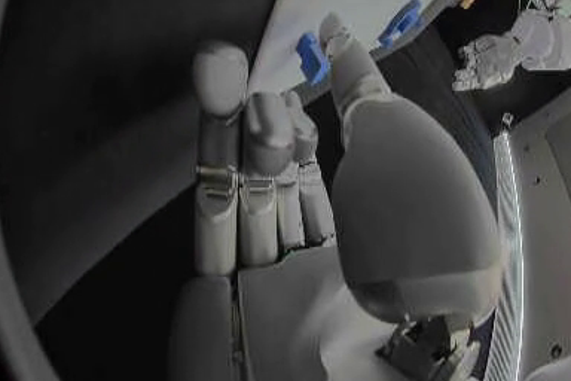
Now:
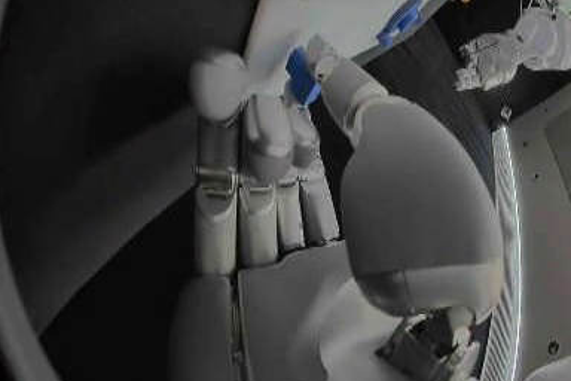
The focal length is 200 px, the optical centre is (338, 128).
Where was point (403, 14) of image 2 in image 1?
[403, 16]
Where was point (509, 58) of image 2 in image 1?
[506, 60]
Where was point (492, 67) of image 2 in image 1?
[491, 68]
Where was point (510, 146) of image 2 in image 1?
[512, 151]
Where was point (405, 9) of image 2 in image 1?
[404, 11]
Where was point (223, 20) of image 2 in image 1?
[246, 9]
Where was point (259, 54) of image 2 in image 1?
[274, 44]
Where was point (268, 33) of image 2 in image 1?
[283, 24]
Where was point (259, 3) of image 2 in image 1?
out of view
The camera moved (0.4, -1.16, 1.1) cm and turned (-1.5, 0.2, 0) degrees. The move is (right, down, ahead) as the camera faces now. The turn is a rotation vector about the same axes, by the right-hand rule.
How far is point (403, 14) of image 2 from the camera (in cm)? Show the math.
Same point in image 1: (403, 16)
Lens distortion: too large to triangulate
Depth by eye: about 23.9 cm
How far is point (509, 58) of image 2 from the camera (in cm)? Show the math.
Same point in image 1: (506, 60)
Lens distortion: too large to triangulate
Depth by eye: about 33.1 cm
